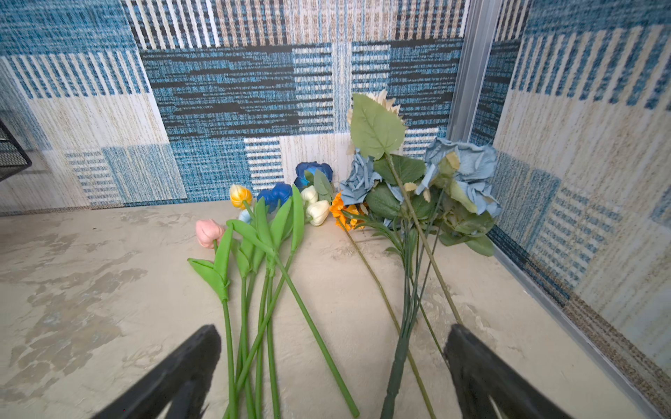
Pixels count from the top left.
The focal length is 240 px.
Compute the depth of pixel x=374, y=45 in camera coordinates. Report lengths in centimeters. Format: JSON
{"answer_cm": 41.0}
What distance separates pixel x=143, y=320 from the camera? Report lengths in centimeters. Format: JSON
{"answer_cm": 25.6}
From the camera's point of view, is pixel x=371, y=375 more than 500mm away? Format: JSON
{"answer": false}
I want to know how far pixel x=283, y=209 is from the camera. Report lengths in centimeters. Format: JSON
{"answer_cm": 35.1}
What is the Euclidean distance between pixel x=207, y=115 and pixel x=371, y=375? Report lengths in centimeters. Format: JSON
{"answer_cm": 46.6}
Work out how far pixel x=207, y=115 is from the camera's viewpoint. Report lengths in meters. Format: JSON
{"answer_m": 0.443}
